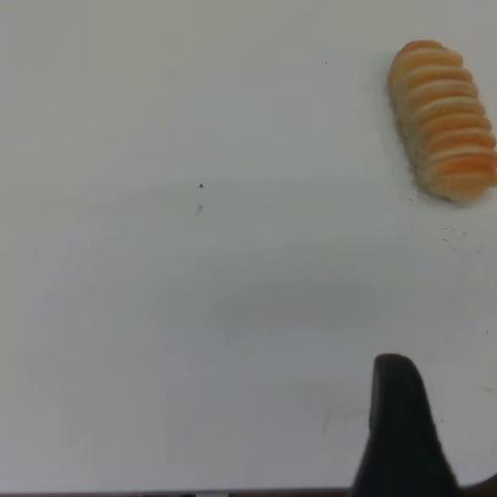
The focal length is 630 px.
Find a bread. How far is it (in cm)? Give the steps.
Location: (445, 129)
Edge pixels: (400, 136), (483, 106)
Span in the image = √((483 − 400)² + (136 − 106)²) = 88 px
Real span ≈ 6.6 cm
Distance = focal length × real span ÷ span in the image = 630 × 6.6 ÷ 88 = 47.2 cm
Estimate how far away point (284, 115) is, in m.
0.534
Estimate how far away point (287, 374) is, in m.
0.431
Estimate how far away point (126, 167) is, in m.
0.514
